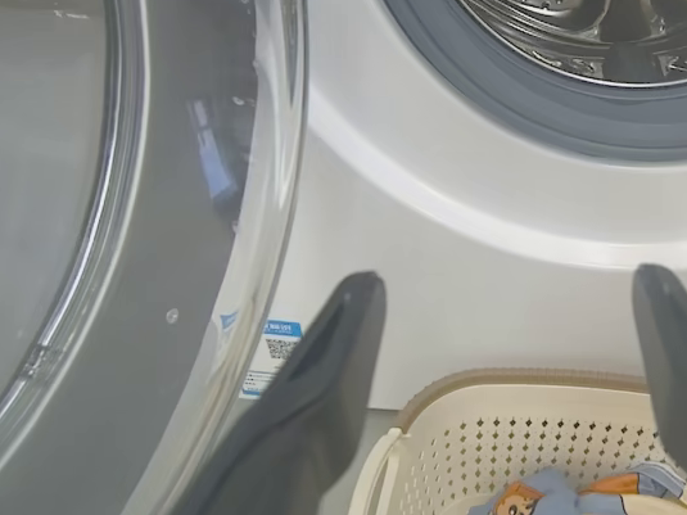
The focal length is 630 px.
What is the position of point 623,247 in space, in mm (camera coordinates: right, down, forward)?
(180, -4, 396)

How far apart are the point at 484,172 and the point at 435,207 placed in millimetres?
38

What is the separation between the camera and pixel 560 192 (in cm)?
38.3

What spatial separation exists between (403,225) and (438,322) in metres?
0.097

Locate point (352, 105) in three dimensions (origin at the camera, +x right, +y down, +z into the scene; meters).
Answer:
(0.004, -0.086, 0.369)

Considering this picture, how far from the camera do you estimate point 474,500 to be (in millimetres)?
497

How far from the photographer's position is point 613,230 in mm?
394

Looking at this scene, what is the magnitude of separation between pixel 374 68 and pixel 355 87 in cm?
1.7

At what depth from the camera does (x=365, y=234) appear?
41.8cm

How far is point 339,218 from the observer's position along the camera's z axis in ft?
1.353

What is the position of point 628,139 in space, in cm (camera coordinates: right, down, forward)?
(16.3, -6.7, 34.6)

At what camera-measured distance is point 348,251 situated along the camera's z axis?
43.2cm

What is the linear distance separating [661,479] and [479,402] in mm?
146

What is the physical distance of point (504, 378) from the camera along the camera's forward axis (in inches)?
17.68

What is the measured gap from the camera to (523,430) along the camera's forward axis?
18.57 inches

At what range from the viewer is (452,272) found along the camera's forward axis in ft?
1.408

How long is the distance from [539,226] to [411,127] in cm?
10.8
